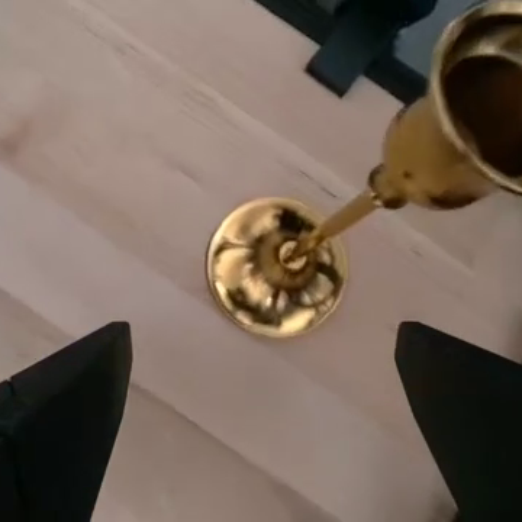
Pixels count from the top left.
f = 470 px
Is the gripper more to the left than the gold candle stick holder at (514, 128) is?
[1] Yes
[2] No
[1] Yes
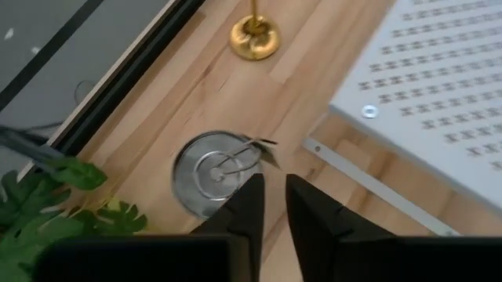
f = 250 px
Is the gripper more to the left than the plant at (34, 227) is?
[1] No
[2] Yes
[1] No
